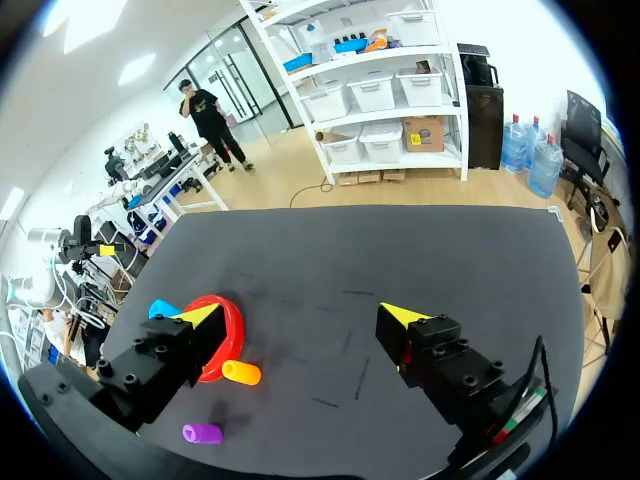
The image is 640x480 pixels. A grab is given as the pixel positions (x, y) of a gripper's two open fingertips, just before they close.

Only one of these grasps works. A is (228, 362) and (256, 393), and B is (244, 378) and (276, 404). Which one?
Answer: A

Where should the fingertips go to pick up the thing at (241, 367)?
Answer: [[241, 389], [248, 356]]

